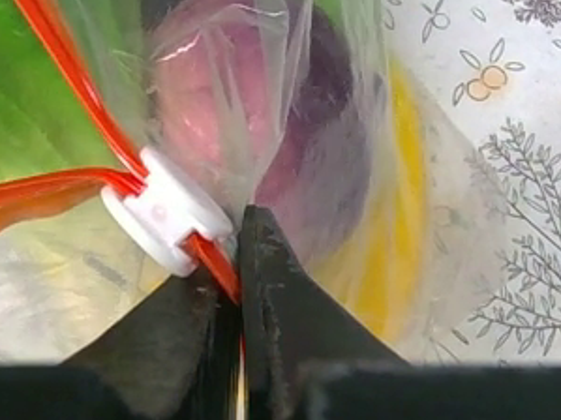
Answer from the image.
Give me the range from the camera to the point at x=488, y=304. Answer in m.
Answer: 0.291
Give me the range from the camera to the point at x=186, y=377. Answer in m.
Answer: 0.076
Give me the range from the camera to the point at x=533, y=250. Answer in m.
Answer: 0.293
Give me the range from the camera to the point at x=462, y=2. Answer in m.
Answer: 0.321
Give me the range from the camera to the point at x=524, y=415. Answer in m.
Answer: 0.034
Give me the range from the camera to the point at x=509, y=246. Answer in m.
Answer: 0.295
In this picture, how far from the camera is the point at x=242, y=66? Answer in m.
Answer: 0.141
